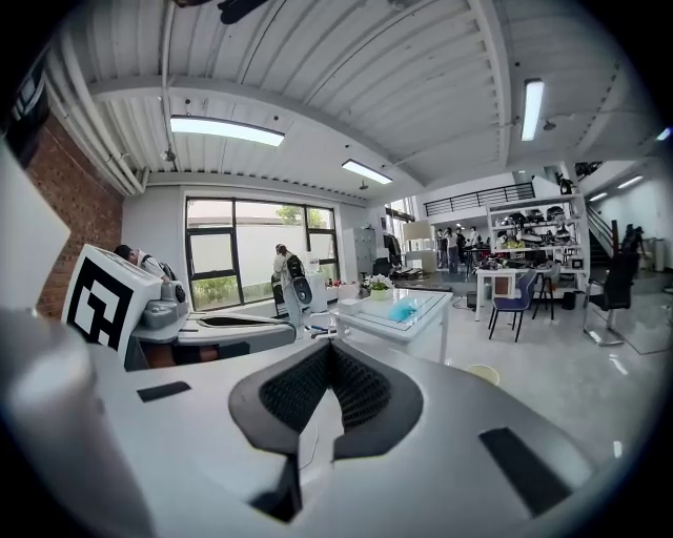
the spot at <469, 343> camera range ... 1.48 m
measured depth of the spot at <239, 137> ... 1.32 m
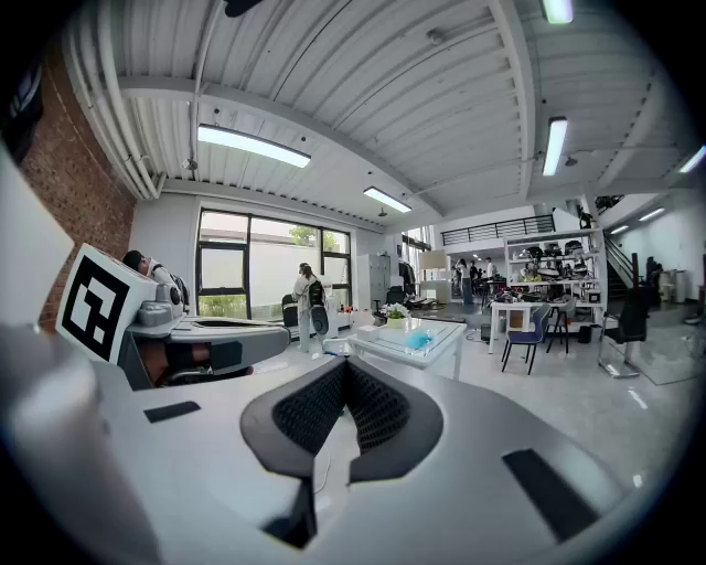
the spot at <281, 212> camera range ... 3.18 m
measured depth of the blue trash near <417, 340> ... 0.91 m
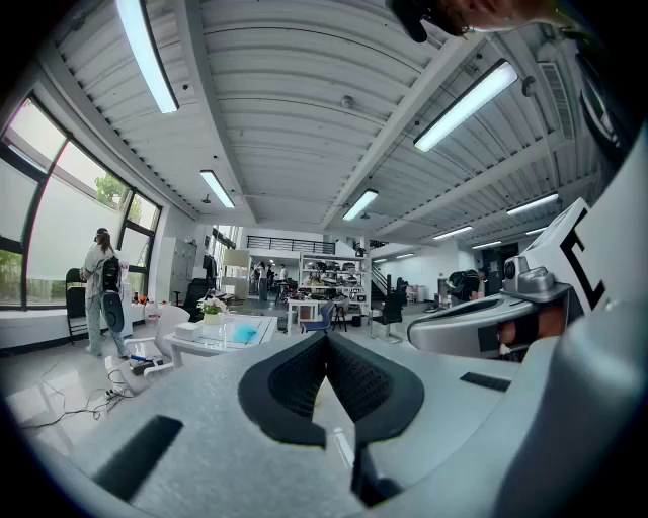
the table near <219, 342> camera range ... 0.71 m
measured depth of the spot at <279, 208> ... 3.76 m
